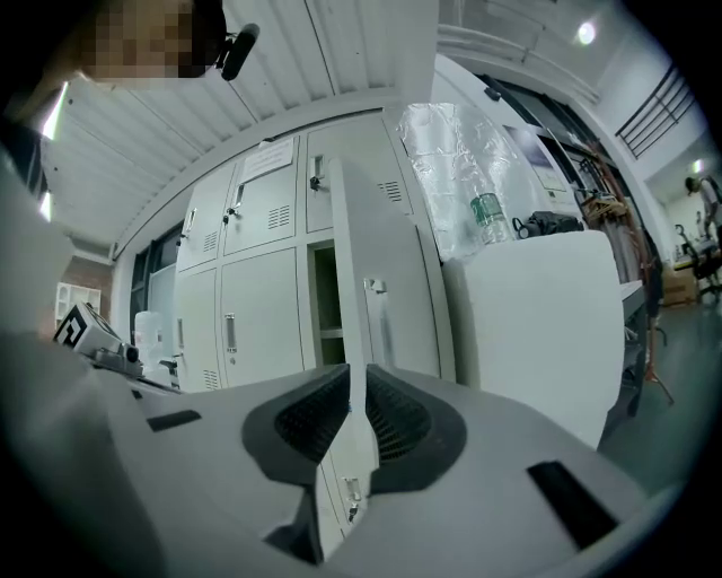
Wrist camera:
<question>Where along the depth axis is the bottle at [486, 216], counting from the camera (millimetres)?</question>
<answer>Roughly 299 millimetres.</answer>
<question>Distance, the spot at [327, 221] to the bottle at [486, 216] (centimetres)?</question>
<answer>They're about 36.4 centimetres apart.</answer>
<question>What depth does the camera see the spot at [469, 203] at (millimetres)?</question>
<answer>Depth: 344 millimetres.</answer>
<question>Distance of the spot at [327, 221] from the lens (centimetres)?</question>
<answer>Around 40.1 centimetres.</answer>
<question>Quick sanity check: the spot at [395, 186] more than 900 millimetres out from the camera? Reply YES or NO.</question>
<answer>NO</answer>
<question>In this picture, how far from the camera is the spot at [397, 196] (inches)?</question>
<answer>Estimated at 15.1 inches.</answer>
